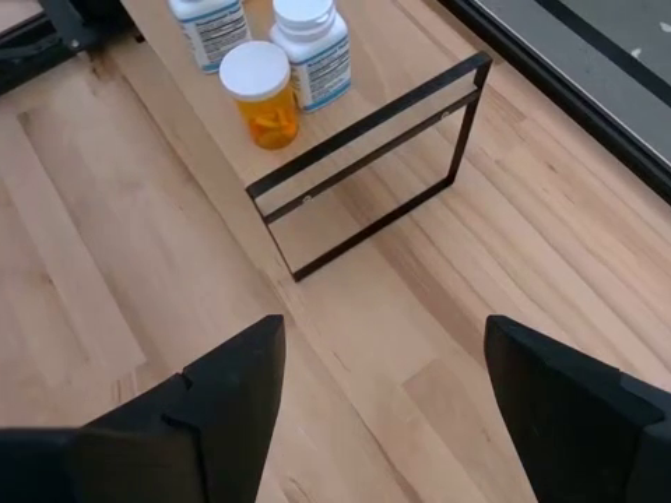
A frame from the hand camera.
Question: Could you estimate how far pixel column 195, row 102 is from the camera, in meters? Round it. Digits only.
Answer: 0.37

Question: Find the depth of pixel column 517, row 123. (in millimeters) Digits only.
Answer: 516

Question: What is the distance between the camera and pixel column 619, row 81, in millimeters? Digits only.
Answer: 1517

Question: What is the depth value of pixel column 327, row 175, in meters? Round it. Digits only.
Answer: 0.33

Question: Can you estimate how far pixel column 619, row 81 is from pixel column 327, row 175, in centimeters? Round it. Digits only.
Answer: 162

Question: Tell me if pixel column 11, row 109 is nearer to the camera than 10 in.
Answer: no

